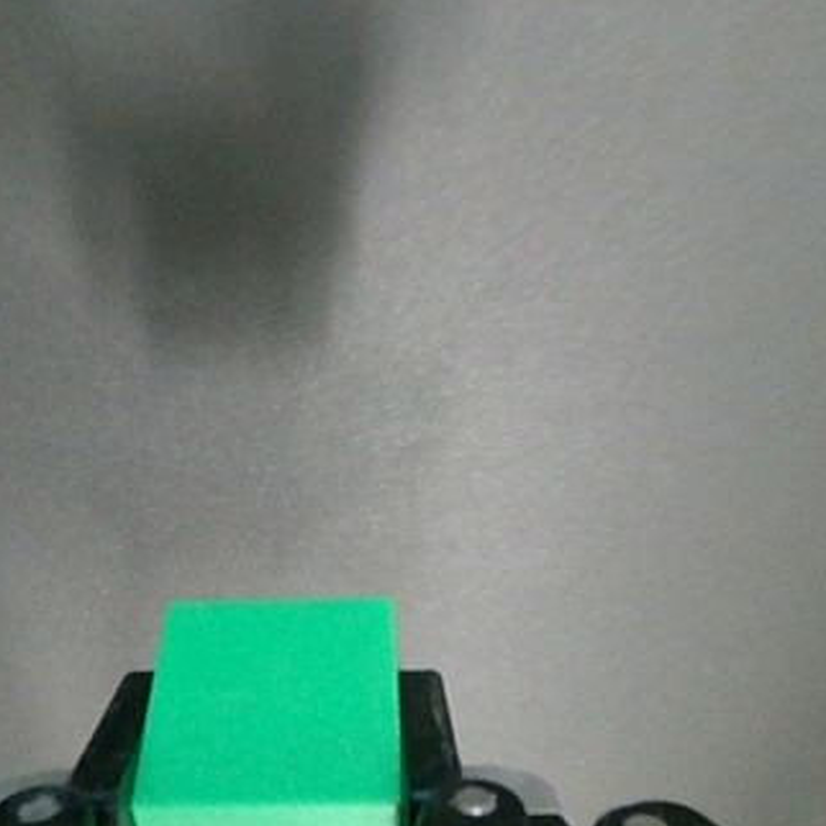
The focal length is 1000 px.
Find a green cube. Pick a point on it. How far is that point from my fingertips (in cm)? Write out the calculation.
Where the fingertips would meet: at (284, 771), depth ≈ 16.4 cm
Green cube: at (268, 788), depth ≈ 12.7 cm
Forward = object depth - fingertip depth = 12.7 - 16.4 = -3.7 cm
Right of the fingertips ≈ 0.0 cm
Down from the fingertips ≈ -1.2 cm
Distance = √(forward² + right² + down²) = √((-3.7)² + 0.0² + (-1.2)²) = 3.9 cm
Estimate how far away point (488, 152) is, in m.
0.178
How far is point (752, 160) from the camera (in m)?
0.179
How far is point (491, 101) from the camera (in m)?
0.173
